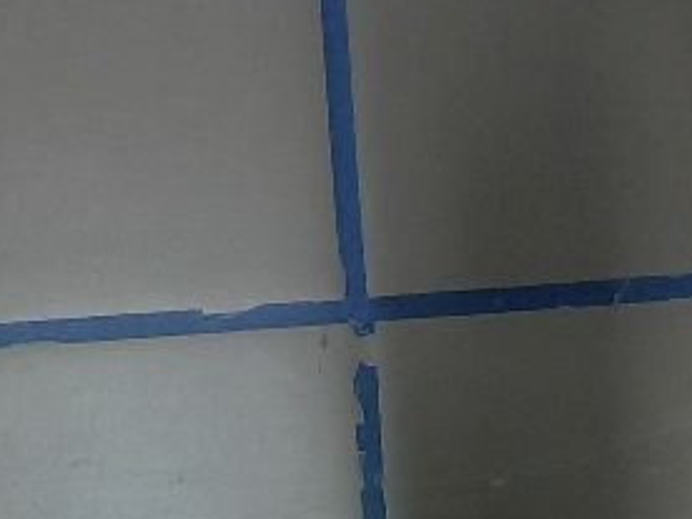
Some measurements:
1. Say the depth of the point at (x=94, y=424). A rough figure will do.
approximately 18 inches
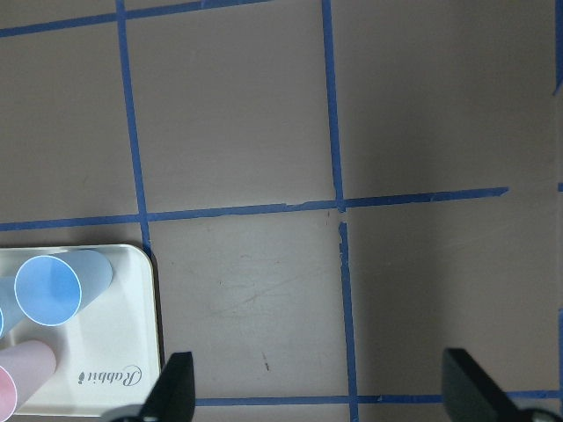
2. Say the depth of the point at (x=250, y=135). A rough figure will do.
approximately 19 inches
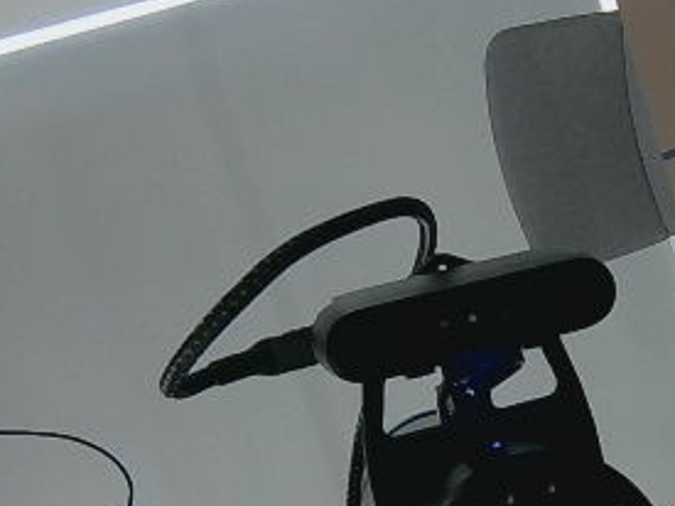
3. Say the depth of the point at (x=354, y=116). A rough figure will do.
approximately 94 inches
